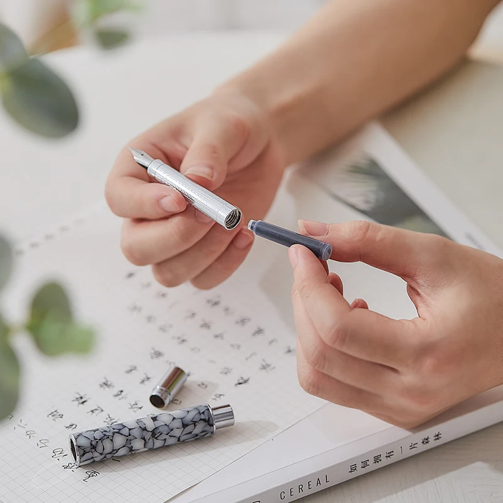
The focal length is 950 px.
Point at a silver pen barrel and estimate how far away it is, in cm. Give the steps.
Location: (190, 191)
Edges: (131, 151), (238, 222)
Apparent span = √((238 - 131)² + (222 - 151)²) = 128 px
Actual span ≈ 5.6 cm
Distance from the camera = focal length · actual span / apparent span = 950 · 5.6 / 128 = 41.6 cm
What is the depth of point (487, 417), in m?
0.398
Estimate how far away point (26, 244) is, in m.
0.501
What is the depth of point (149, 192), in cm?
43.0
